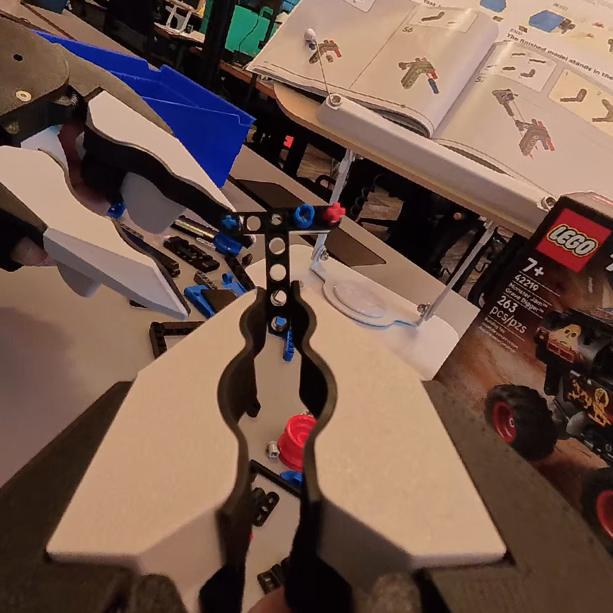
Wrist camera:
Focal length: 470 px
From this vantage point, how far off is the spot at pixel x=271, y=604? about 20.5 centimetres
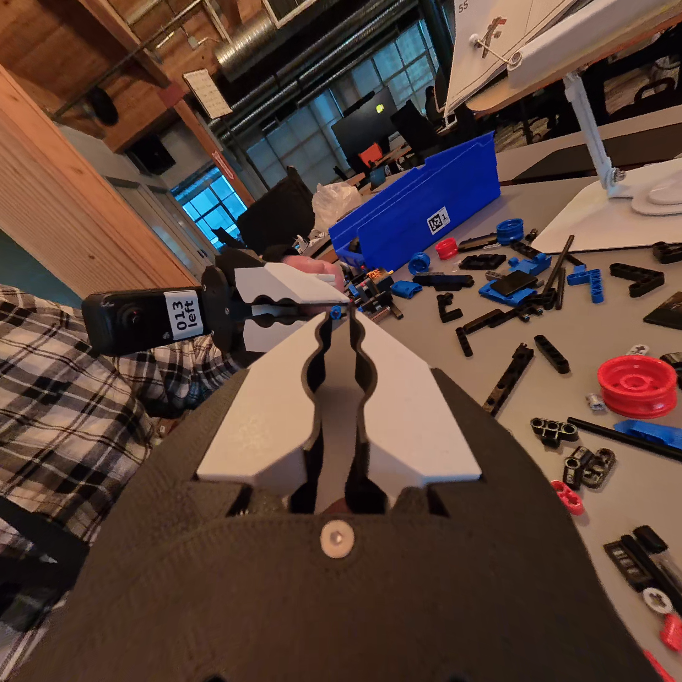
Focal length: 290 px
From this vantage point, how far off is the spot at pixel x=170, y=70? about 390.9 centimetres
